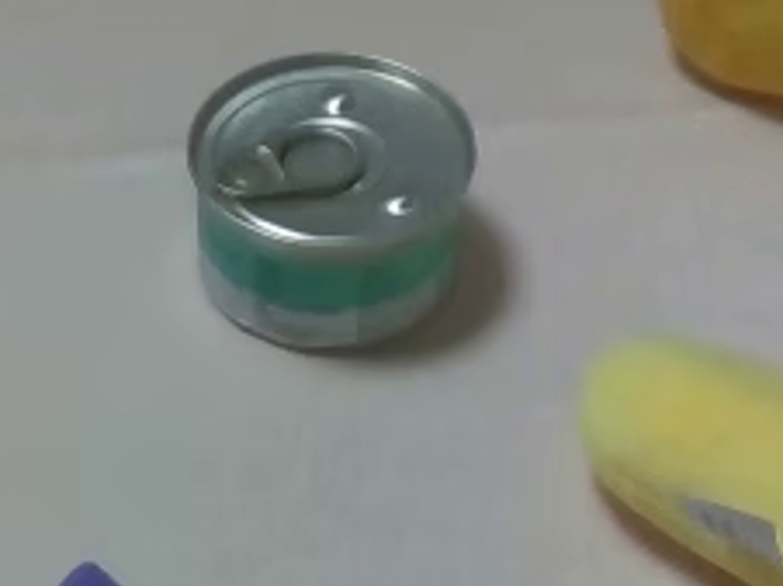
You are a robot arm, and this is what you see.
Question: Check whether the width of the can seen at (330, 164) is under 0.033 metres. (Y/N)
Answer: N

